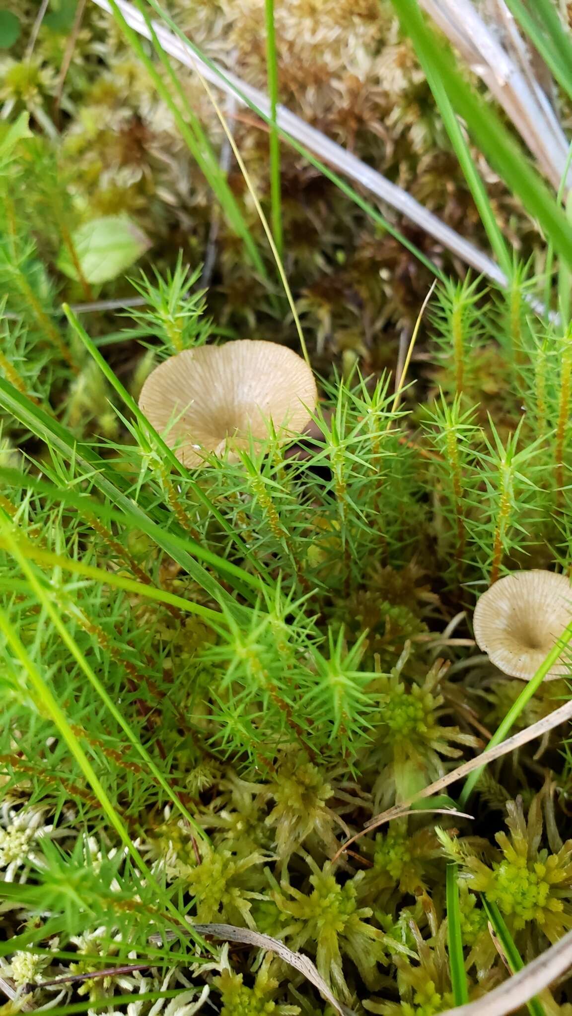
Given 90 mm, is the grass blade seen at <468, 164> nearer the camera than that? No.
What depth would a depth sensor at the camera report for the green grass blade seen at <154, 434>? 128 mm, roughly.
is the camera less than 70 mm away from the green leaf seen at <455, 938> No.
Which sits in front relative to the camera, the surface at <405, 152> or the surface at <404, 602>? The surface at <404, 602> is in front.
